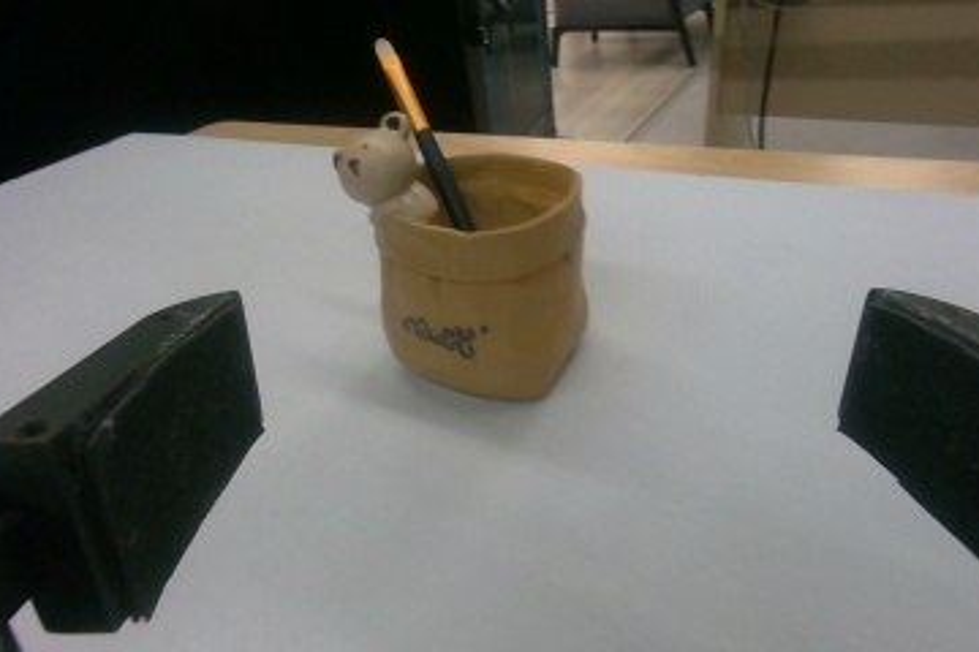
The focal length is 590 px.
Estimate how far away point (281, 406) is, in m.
0.251
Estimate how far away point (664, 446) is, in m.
0.208
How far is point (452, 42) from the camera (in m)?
1.473
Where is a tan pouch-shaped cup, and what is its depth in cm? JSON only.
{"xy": [482, 289], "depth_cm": 20.3}
